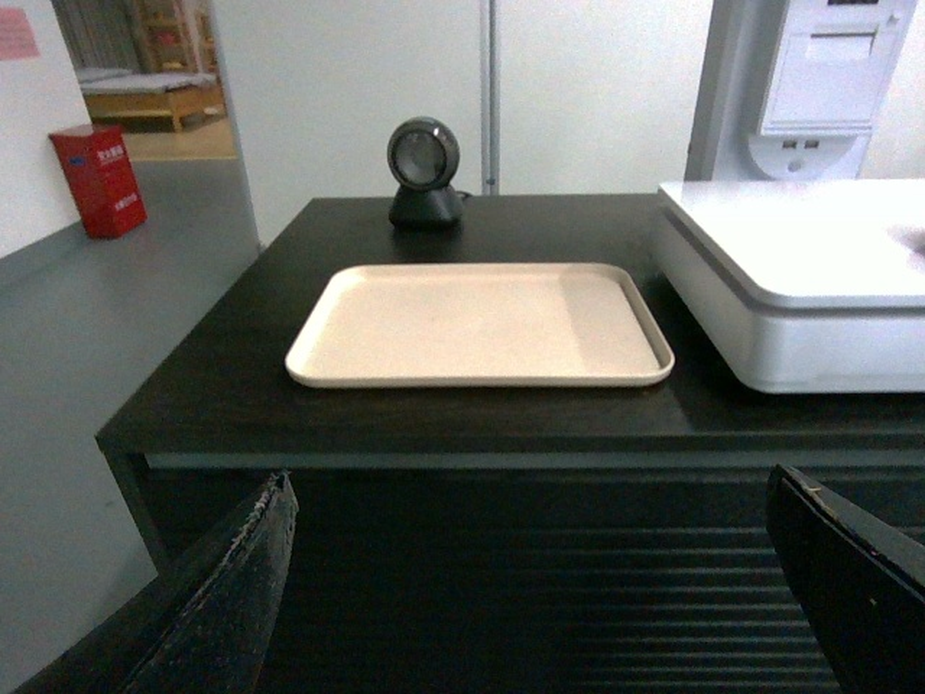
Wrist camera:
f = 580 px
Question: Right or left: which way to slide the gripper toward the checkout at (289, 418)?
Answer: Left

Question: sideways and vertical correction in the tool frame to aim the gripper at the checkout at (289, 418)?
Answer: Left: 0.141m, down: 0.178m

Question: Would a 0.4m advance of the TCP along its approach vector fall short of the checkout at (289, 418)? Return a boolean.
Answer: False

